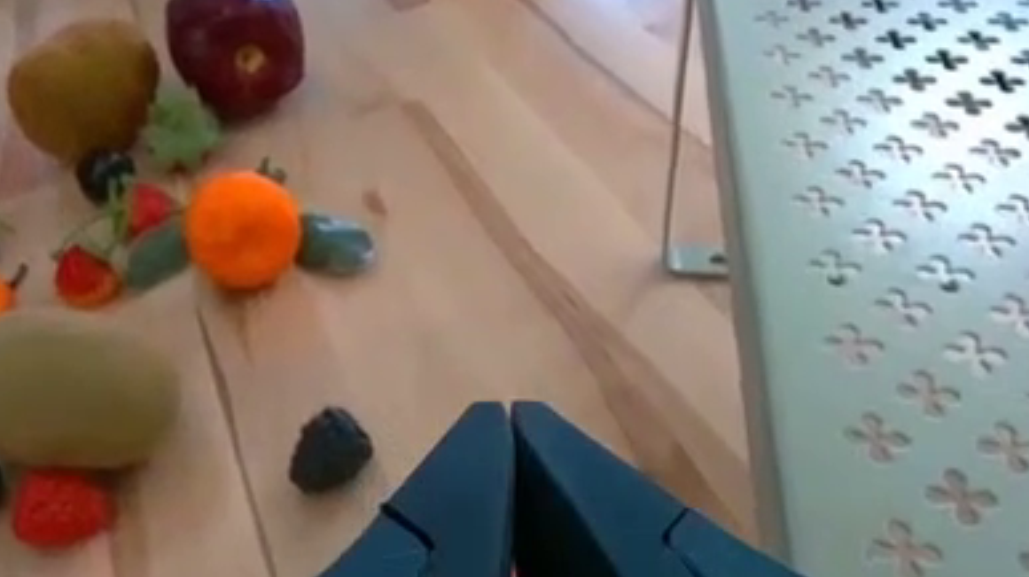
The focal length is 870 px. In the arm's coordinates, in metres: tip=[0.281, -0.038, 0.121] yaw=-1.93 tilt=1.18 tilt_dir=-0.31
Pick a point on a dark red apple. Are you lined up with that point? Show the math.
Dark red apple: pixel (240, 43)
Spot straight below the gripper: below the picture
Offset right in the picture: about -0.114 m
Offset up in the picture: about 0.304 m
Picture right, in the arm's axes = (cos(yaw), sin(yaw)) = (cos(-1.93), sin(-1.93)) = (-0.352, -0.936)
Picture up, in the arm's axes = (-sin(yaw), cos(yaw)) = (0.936, -0.352)
Move = offset right * picture right + offset up * picture up = -0.114 * (-0.352, -0.936) + 0.304 * (0.936, -0.352) = (0.325, 0.000) m
Goal = tip + move = (0.281, -0.038) + (0.325, 0.000) = (0.606, -0.038) m
Length of the move = sqrt(0.325^2 + 0.000^2) = 0.325 m
Lined up (within 0.02 m)? 0.325 >= 0.02, so no
